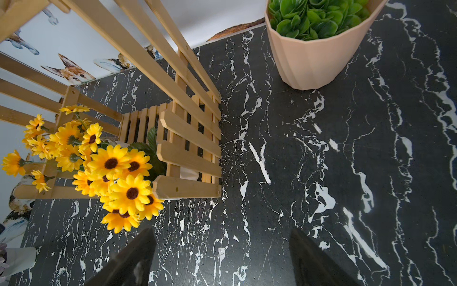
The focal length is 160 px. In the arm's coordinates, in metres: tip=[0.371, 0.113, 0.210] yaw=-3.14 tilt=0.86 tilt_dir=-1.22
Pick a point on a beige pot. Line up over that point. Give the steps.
Beige pot: at (311, 62)
Spot straight below the gripper: (266, 215)
Offset right in the image ≈ 0.086 m
Offset up in the image ≈ 0.185 m
Image right, in the arm's axes = (cos(yaw), sin(yaw)) = (cos(-3.14), sin(-3.14)) = (-1.000, -0.002)
Image up, in the arm's axes = (-sin(yaw), cos(yaw)) = (0.002, -1.000)
Move = offset right * image right + offset up * image up = 0.086 * (-1.000, -0.002) + 0.185 * (0.002, -1.000) = (-0.086, -0.185) m
Target = tip + move = (0.371, 0.113) + (-0.086, -0.185) = (0.285, -0.072) m
Length of the move = sqrt((-0.086)^2 + (-0.185)^2) = 0.204 m
Lined up before moving (within 0.02 m)? 0.204 >= 0.02, so no
